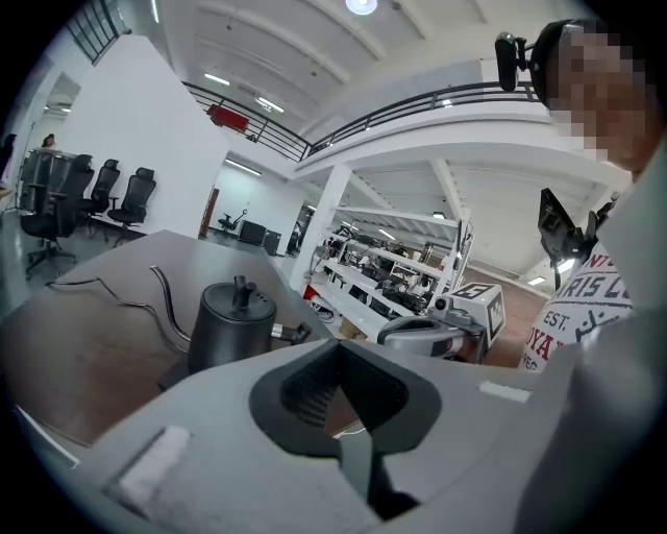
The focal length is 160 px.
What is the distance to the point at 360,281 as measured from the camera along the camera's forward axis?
65.27 inches

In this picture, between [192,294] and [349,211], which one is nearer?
[192,294]

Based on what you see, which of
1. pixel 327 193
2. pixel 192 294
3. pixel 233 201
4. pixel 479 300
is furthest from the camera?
pixel 233 201

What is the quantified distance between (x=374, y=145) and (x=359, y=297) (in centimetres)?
225.0

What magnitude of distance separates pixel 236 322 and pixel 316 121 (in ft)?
22.606

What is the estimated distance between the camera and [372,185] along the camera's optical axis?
3114 mm

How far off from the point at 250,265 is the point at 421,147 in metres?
1.790

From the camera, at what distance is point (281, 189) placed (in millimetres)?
4489

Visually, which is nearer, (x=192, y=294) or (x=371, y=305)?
(x=192, y=294)

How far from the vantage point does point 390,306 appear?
48.46 inches

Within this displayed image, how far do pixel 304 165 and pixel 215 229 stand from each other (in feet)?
10.075

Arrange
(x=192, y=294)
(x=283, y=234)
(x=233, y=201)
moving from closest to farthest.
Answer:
1. (x=192, y=294)
2. (x=233, y=201)
3. (x=283, y=234)

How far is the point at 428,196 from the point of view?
2.517 metres

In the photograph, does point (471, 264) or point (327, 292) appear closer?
point (327, 292)

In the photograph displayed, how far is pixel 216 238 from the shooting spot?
10.858ft

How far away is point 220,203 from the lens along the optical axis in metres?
3.685

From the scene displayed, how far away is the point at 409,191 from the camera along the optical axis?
2.696 metres

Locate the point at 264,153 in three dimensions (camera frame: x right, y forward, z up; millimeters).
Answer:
(-1763, 3243, 2746)

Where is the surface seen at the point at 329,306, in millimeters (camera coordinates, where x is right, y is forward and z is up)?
(-75, 2145, -584)

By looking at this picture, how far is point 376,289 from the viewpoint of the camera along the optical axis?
59.54 inches

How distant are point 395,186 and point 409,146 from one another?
1.517 meters

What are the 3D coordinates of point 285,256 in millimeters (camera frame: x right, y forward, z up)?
(-1734, 5286, 284)

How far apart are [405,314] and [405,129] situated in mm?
1869
